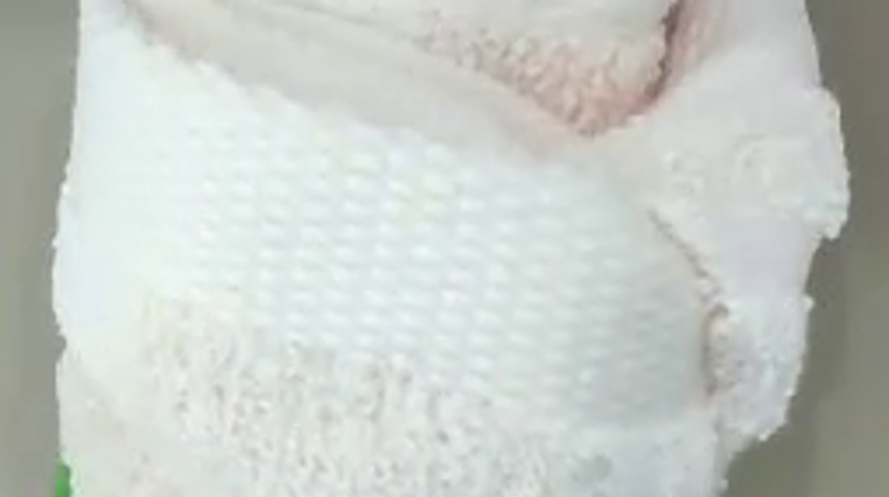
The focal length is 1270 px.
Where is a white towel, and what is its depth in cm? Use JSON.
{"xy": [449, 208], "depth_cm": 9.0}
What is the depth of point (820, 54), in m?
0.14
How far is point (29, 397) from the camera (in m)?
0.20
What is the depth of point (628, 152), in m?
0.10
